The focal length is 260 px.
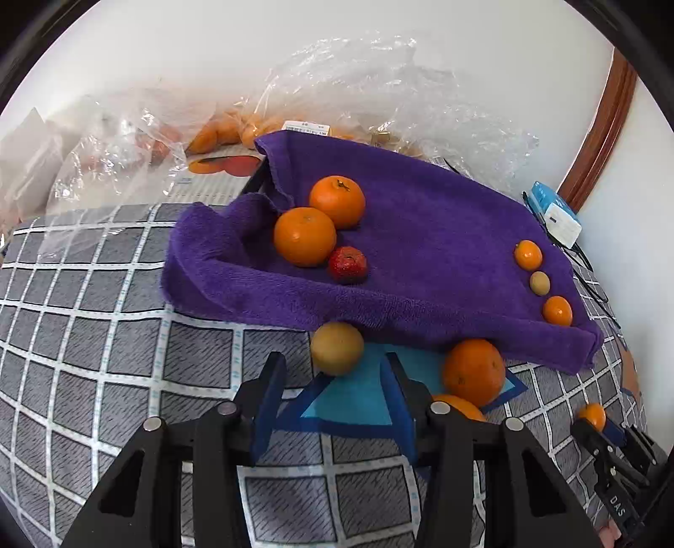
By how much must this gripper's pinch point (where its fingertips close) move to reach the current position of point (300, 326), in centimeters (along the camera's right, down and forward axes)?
(-1.7, -1.7, 0.4)

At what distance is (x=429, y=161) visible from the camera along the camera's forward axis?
0.892 feet

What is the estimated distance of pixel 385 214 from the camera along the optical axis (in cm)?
22.0

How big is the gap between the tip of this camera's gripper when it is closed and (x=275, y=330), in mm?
35

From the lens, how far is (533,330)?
0.134 metres

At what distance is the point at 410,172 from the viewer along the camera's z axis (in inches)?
10.02

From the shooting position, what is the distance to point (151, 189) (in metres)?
0.169

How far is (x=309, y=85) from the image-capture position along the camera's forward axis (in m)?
0.253

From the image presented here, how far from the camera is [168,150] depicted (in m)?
0.174

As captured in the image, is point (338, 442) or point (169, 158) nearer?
point (338, 442)

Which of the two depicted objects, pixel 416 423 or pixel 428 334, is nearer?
pixel 416 423

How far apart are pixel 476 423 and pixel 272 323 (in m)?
0.107

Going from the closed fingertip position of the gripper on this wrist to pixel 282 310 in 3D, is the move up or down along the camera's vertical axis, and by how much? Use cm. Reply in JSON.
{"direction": "up", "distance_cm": 2.6}

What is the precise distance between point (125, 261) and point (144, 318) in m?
0.056

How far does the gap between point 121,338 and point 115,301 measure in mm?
29

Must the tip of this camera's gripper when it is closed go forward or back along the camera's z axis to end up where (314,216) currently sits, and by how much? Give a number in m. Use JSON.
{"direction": "forward", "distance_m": 0.023}

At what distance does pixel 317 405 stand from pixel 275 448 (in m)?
0.030

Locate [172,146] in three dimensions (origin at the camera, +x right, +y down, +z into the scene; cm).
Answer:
(-13.1, -11.9, 15.7)

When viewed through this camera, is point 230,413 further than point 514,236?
No

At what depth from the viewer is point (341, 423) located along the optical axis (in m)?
0.114

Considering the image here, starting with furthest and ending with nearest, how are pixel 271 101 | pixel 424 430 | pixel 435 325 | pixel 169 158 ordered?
pixel 271 101
pixel 169 158
pixel 435 325
pixel 424 430

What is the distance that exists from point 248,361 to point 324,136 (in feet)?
0.756

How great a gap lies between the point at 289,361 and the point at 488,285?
0.571 feet

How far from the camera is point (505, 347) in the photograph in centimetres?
14.2

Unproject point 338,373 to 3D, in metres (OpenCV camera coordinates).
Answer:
(0.002, 0.039, 0.121)

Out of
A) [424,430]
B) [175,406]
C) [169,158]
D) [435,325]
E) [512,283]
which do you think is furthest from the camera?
[512,283]

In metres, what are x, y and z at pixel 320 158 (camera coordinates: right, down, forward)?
(-0.013, -0.136, 0.238)
